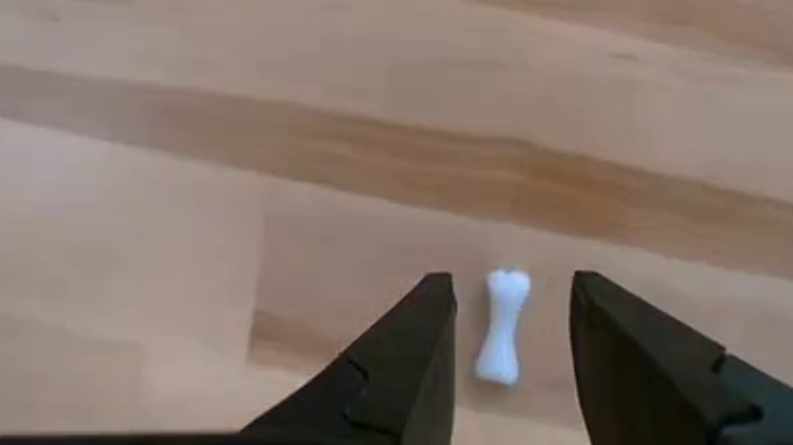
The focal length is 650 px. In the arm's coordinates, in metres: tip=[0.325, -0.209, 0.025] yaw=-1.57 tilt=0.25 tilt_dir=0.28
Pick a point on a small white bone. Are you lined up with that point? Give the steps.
Small white bone: pixel (499, 324)
Where the gripper would land: (518, 256)
Offset right in the image ≈ -0.003 m
Offset up in the image ≈ -0.016 m
Image right, in the arm's axes = (cos(yaw), sin(yaw)) = (cos(-1.57), sin(-1.57)) = (0.001, -1.000)
Image up, in the arm's axes = (-sin(yaw), cos(yaw)) = (1.000, 0.001)
Move = offset right · image right + offset up · image up = -0.003 · (0.001, -1.000) + (-0.016) · (1.000, 0.001) = (-0.016, 0.003) m
Target = tip + move = (0.325, -0.209) + (-0.016, 0.003) = (0.309, -0.206) m
Length of the move = √((-0.016)² + 0.003²) = 0.016 m
Lined up (within 0.02 m)? 0.016 < 0.02, so yes
